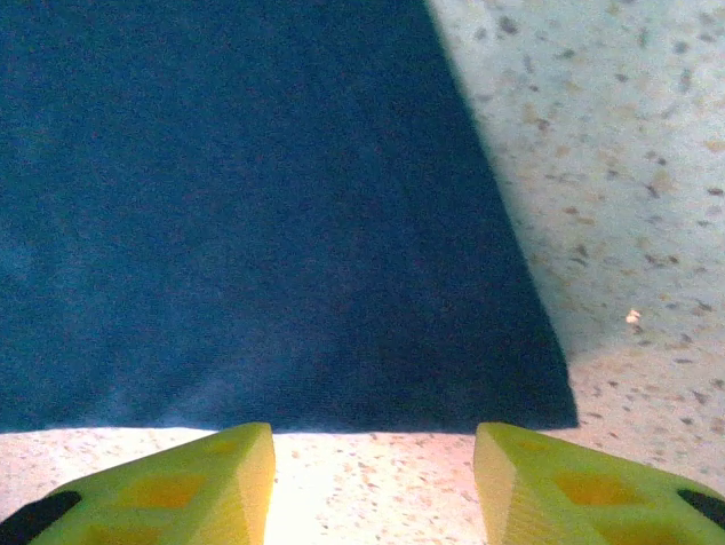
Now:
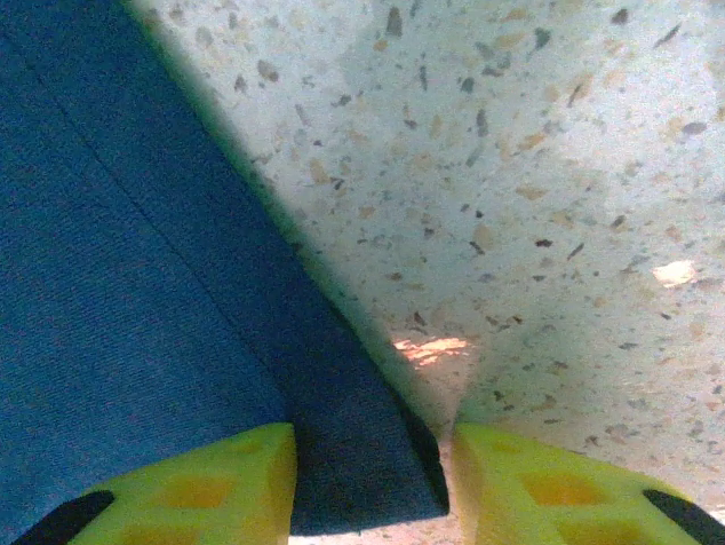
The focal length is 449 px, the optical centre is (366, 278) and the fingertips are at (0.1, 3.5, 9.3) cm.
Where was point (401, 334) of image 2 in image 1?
[563, 263]
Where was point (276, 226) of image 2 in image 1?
[481, 155]
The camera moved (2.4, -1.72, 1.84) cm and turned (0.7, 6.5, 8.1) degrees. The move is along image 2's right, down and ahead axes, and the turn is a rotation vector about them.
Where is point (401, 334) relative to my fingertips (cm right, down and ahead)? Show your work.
Same point in image 1: (563, 263)
Lens distortion: small
Without the rotation = (563, 263) rotated by (-0.7, -6.5, -8.1) degrees = (501, 246)
Disparity in x = 501 - 401 = 100 px
Pixels from centre = 501 - 366 = 135 px
Depth = (focal length × move right - pixels from centre × move ahead) / disparity = (449 × 2.4 - 135 × 1.84) / 100 = (1077.6 - 248.4) / 100 = 829.2 / 100 = 8.3 cm
Right of the camera = (x - centre x) × depth / focal length = (401 - 366) × 8.3 / 449 = 0.6 cm
Down from the camera = (y - centre y) × depth / focal length = (334 - 278) × 8.3 / 449 = 1.0 cm
Offset = (right, down, depth) - fingertips = (0.6, 1.0, 8.3) - (0.1, 3.5, 9.3) = (0.5, -2.5, -1.0) cm
Between the fingers? no
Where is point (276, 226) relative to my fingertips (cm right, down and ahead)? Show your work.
Same point in image 1: (481, 155)
Lens distortion: small
Without the rotation = (481, 155) rotated by (-0.7, -6.5, -8.1) degrees = (410, 152)
Disparity in x = 410 - 276 = 134 px
Pixels from centre = 410 - 366 = 44 px
Depth = (focal length × move right - pixels from centre × move ahead) / disparity = (449 × 2.4 - 44 × 1.84) / 134 = (1077.6 - 80.96) / 134 = 996.64 / 134 = 7.4 cm
Right of the camera = (x - centre x) × depth / focal length = (276 - 366) × 7.4 / 449 = -1.5 cm
Down from the camera = (y - centre y) × depth / focal length = (226 - 278) × 7.4 / 449 = -0.9 cm
Offset = (right, down, depth) - fingertips = (-1.5, -0.9, 7.4) - (0.1, 3.5, 9.3) = (-1.6, -4.4, -1.9) cm
Between the fingers? no
